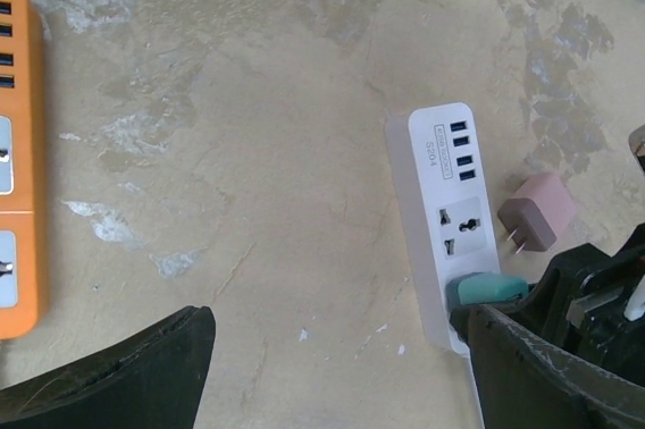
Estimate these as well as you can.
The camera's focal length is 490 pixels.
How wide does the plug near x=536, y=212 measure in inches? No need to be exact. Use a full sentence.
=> From the image, the width of the plug near x=536, y=212 is estimated at 2 inches.
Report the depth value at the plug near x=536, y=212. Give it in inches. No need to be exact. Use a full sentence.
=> The estimated depth of the plug near x=536, y=212 from the camera is 13 inches.
